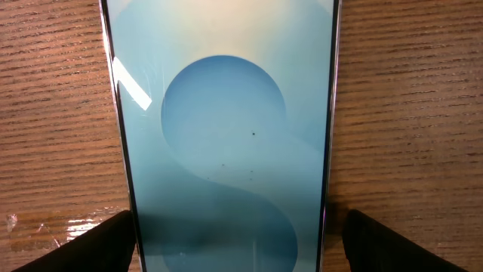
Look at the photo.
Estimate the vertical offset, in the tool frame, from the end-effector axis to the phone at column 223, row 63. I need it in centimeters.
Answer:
up 6 cm
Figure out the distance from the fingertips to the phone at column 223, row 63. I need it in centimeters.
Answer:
6 cm
